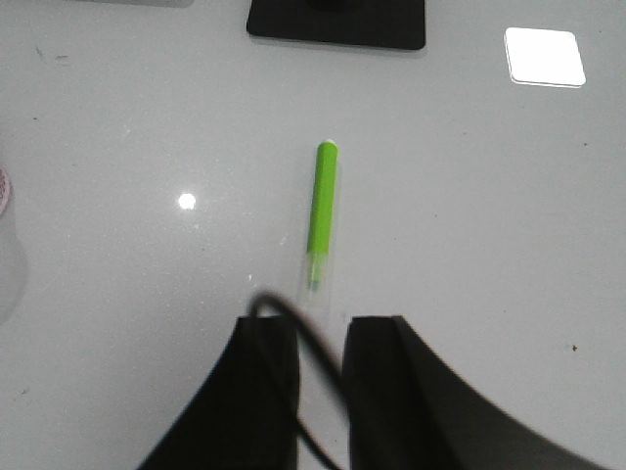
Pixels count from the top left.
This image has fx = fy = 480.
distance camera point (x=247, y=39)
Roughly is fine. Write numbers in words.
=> four hundred thirty-eight millimetres
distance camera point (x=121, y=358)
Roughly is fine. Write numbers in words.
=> three hundred four millimetres
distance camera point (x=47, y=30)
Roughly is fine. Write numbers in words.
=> four hundred thirty-six millimetres
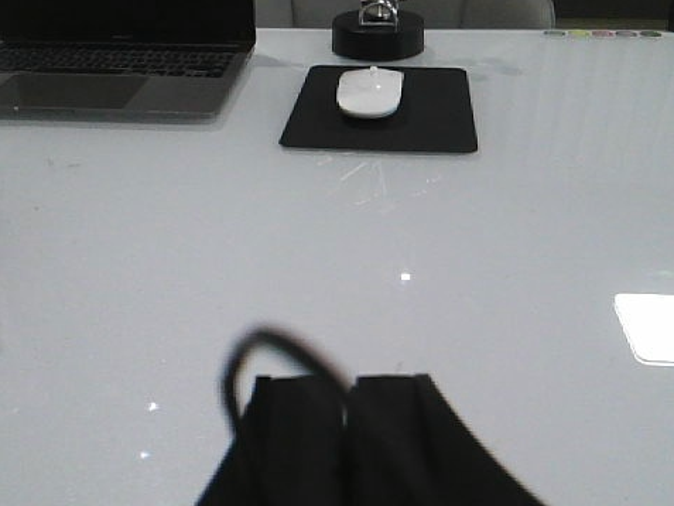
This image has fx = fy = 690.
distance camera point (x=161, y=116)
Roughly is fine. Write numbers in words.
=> six hundred sixteen millimetres
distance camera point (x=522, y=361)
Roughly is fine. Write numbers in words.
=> three hundred fifty-four millimetres
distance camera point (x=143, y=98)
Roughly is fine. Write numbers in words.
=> six hundred thirty-nine millimetres
